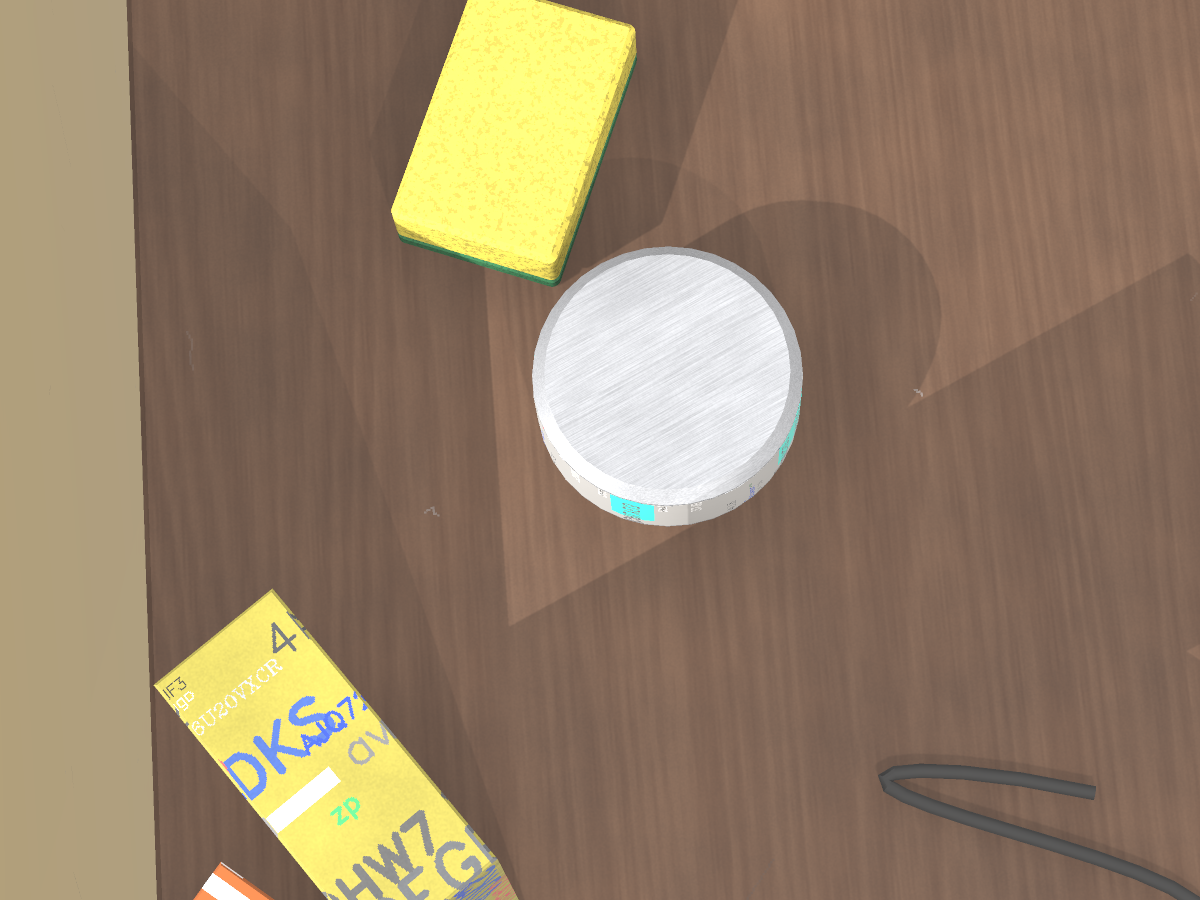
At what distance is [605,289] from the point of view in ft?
3.015

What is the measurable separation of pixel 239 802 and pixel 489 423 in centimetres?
14.5

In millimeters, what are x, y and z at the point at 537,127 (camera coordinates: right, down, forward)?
(-20, -104, 943)

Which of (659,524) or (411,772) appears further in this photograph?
(659,524)

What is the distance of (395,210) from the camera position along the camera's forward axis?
93.8 cm

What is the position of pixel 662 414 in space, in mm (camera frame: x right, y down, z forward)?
(19, -11, 907)

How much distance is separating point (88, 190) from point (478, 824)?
651 millimetres

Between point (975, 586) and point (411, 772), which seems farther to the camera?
point (975, 586)

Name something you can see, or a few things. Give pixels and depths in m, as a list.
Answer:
- sponge [515,136]: 0.943 m

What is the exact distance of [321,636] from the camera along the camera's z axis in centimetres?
92.8

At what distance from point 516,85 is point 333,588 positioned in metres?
0.174

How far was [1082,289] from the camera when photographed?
95.0 cm

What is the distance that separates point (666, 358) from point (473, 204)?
0.273 feet

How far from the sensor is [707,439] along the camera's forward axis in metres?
0.905

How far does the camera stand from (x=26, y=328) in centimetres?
129.1

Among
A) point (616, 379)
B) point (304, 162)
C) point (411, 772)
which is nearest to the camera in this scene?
point (411, 772)

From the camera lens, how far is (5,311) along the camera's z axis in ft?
4.102

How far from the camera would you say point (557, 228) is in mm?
934
